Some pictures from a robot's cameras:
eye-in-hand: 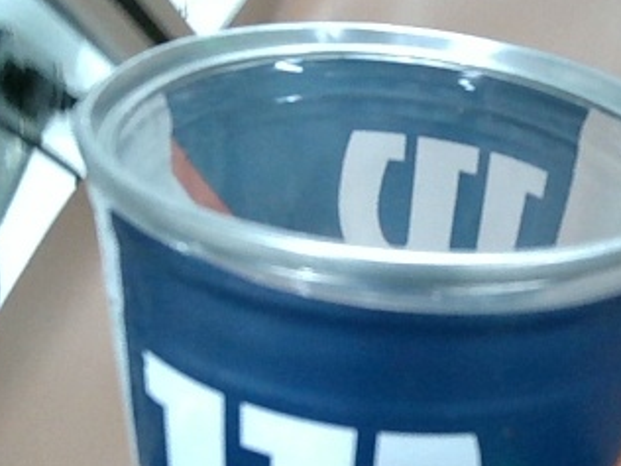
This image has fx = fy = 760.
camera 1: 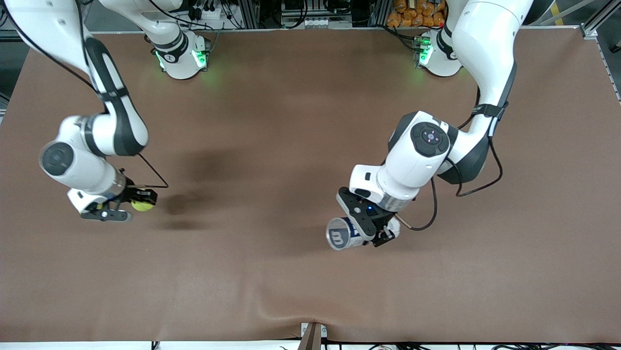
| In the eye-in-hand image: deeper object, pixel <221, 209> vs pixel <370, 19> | Pixel <370, 19> |
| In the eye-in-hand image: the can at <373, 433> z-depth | 7.6 cm |
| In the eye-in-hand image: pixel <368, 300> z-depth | 7.0 cm |
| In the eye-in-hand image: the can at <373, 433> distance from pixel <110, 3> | 33.1 cm |
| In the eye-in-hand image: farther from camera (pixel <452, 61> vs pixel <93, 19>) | Pixel <93, 19> |
